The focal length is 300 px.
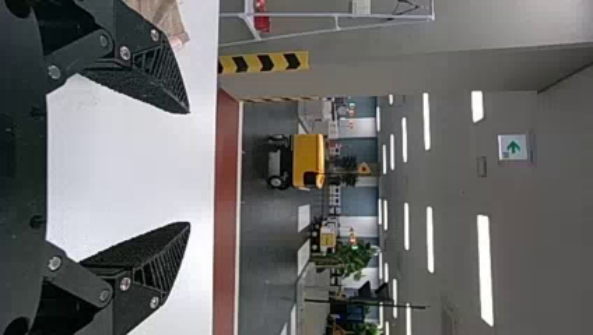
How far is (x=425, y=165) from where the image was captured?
21.138ft

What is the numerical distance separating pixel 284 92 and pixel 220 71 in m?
0.638

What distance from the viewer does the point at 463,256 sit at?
4.319 meters

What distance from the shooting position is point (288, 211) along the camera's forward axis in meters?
5.665

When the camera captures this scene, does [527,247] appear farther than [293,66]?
Yes

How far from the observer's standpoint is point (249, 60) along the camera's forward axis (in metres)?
2.149

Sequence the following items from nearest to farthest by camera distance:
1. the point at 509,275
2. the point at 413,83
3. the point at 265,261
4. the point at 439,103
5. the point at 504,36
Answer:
the point at 504,36 < the point at 413,83 < the point at 509,275 < the point at 265,261 < the point at 439,103

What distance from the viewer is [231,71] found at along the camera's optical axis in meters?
2.214

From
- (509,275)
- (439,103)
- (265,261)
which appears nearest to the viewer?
(509,275)

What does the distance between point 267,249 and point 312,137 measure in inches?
65.43

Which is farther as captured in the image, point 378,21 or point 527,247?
point 527,247

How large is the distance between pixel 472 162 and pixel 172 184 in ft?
14.089

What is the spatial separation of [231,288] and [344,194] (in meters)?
8.815

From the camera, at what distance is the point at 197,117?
54.6 cm

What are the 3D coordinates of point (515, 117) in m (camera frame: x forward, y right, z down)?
(2.938, 2.092, -0.473)

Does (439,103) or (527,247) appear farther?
(439,103)

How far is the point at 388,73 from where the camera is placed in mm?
2255

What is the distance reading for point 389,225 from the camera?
1027.9 cm

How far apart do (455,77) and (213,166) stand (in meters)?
2.304

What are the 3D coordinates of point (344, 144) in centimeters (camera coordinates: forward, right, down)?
(1071.8, 153.7, -76.9)

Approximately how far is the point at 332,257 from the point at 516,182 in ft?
20.743

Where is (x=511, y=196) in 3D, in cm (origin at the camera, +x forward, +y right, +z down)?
(303.3, 211.6, 30.2)

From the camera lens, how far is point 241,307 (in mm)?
3114
